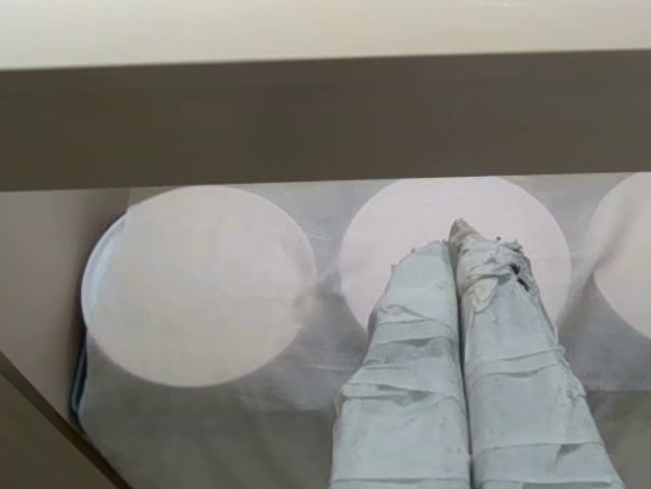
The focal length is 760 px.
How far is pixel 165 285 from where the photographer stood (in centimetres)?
81.3

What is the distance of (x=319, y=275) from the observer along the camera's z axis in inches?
31.93

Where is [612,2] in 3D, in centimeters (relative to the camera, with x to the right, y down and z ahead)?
(14.7, -12.3, 38.1)

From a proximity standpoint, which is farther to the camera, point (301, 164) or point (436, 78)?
point (301, 164)

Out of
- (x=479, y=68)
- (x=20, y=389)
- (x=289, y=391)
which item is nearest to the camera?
(x=479, y=68)

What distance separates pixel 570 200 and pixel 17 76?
2.005ft

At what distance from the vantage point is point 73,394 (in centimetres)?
78.5

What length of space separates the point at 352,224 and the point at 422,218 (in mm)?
76

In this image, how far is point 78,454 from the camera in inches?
31.91

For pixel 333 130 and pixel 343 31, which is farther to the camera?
pixel 333 130

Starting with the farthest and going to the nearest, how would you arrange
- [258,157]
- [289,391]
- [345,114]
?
[289,391] → [258,157] → [345,114]

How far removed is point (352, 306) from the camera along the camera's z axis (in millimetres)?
771

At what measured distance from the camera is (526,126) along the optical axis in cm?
40.9

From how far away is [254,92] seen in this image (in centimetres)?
38.9

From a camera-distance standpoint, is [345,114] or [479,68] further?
[345,114]

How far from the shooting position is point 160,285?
0.813 m

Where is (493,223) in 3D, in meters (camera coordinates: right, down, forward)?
(0.184, -0.022, 0.813)

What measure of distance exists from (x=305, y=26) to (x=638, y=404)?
0.551 meters

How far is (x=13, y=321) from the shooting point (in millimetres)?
683

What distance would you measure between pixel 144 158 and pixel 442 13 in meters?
0.186

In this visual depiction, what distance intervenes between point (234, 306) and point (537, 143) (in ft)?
1.461

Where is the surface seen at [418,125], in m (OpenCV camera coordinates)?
(0.051, -0.063, 0.409)

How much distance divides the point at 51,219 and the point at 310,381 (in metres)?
0.305
